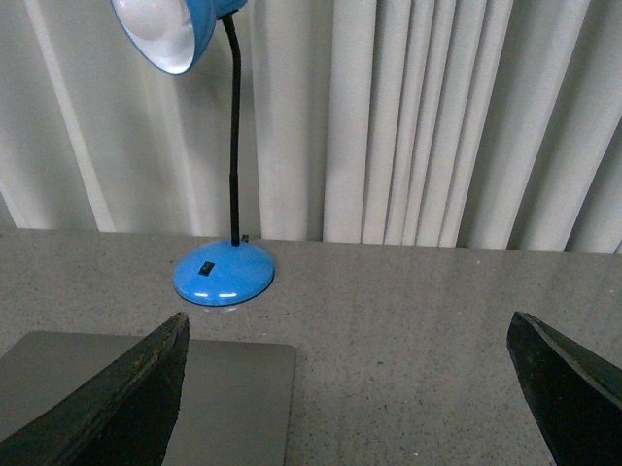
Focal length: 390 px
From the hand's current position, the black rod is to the left.
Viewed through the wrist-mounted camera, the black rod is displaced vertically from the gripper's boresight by 66 mm up.
